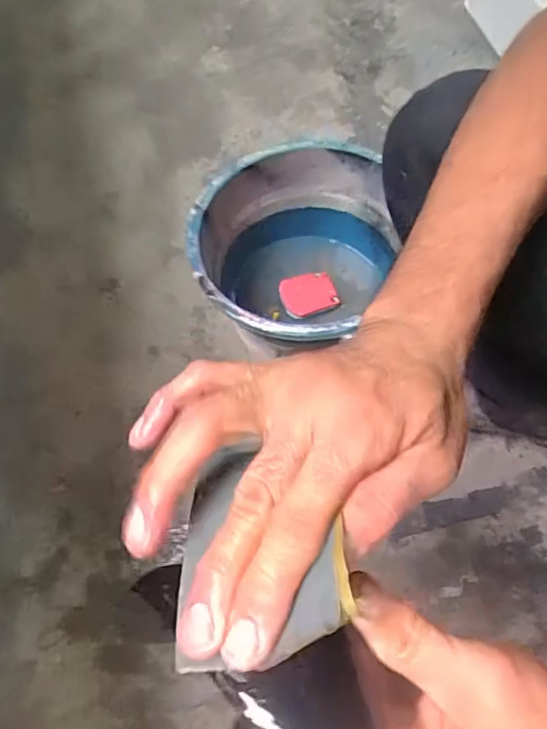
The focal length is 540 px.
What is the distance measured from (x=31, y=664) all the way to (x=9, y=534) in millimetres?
158

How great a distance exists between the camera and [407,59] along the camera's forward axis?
104.3cm

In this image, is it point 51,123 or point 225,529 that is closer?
point 225,529

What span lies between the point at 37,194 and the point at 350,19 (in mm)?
707

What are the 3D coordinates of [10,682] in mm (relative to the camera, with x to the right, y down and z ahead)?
(-311, 376, 669)

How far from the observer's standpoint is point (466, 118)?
12.90 inches

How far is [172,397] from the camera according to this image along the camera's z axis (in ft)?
0.827

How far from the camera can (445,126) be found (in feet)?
1.349

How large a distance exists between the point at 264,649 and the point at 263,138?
3.093 ft

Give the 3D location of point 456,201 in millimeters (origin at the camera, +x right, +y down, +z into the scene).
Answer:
(104, -92, 301)

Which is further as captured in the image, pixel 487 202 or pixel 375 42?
pixel 375 42

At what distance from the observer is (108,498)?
0.750 m

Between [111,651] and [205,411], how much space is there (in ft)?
1.964

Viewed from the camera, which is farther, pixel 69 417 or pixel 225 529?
pixel 69 417

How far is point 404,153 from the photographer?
416mm

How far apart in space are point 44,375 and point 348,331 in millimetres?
489

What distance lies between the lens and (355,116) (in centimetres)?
101.2

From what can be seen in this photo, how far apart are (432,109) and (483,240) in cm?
17.5

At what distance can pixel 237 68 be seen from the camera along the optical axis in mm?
1157

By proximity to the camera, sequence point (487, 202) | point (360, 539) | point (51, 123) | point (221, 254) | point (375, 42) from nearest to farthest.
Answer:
1. point (360, 539)
2. point (487, 202)
3. point (221, 254)
4. point (51, 123)
5. point (375, 42)

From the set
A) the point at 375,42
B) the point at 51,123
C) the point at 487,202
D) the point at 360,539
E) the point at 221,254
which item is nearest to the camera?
the point at 360,539

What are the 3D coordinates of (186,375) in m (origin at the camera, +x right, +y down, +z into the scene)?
(-0.040, 0.005, 0.256)

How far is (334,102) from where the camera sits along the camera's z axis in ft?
3.365
